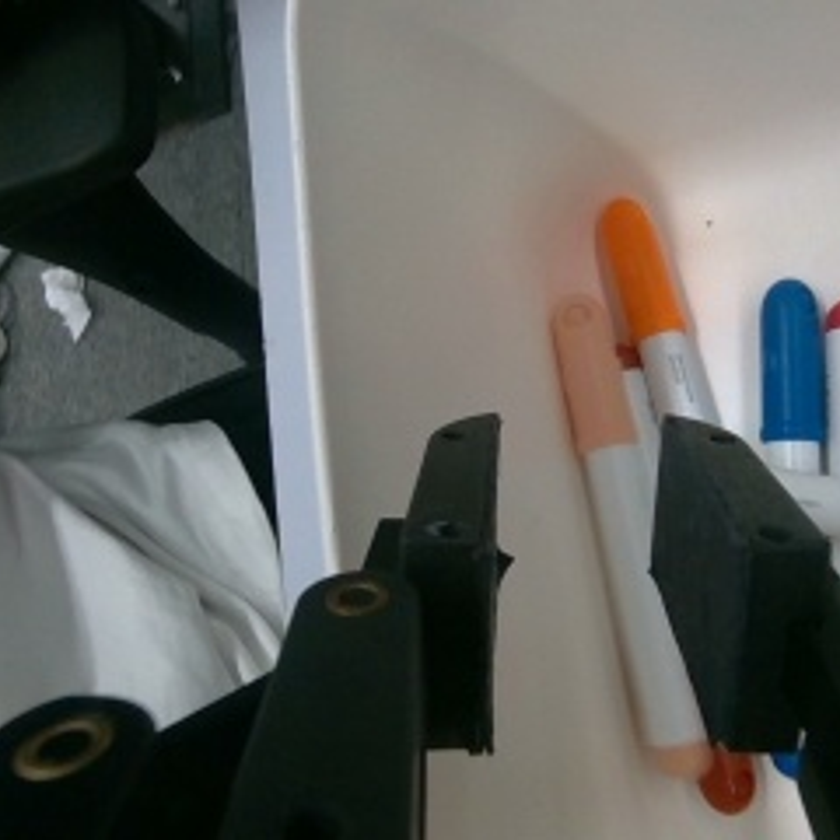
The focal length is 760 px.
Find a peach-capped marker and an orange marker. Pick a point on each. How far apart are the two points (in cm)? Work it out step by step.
Peach-capped marker: at (600, 411), depth ≈ 21.9 cm
Orange marker: at (645, 278), depth ≈ 22.6 cm
Offset in the image plane ≈ 4.2 cm
Depth offset = 22.6 − 21.9 = 0.7 cm
Straight-line distance = √(offset in the image plane² + depth offset²) = √(4.2² + 0.7²) = 4.3 cm
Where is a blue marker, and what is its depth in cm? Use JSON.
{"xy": [789, 358], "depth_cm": 20.9}
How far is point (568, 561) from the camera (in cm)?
19.9
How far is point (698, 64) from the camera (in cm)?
19.3
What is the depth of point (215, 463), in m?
0.401
